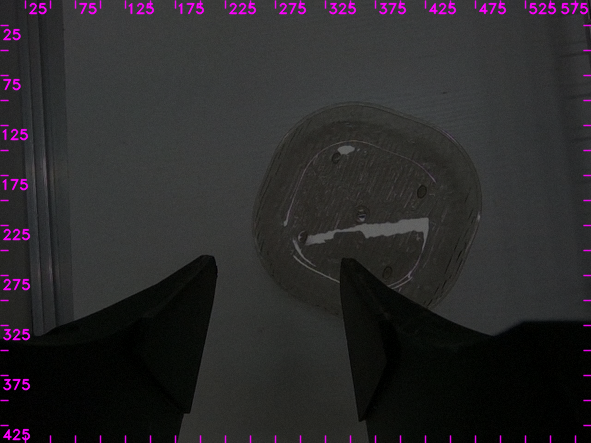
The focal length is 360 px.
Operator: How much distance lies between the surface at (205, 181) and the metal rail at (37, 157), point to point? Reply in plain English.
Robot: Estimated: 17.3 centimetres.
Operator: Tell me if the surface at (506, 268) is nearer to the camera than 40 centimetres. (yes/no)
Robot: Yes.
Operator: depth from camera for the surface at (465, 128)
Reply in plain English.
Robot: Its depth is about 25.6 centimetres.
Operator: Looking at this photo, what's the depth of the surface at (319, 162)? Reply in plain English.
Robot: Maybe 26.8 centimetres.
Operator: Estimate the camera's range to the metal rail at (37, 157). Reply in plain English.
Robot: Maybe 32.8 centimetres.
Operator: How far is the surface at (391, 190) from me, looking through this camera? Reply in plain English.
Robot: Estimated at 26.0 centimetres.
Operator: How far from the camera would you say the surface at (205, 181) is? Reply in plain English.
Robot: 28.3 centimetres.
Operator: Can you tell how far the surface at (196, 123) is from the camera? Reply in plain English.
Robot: Approximately 28.7 centimetres.
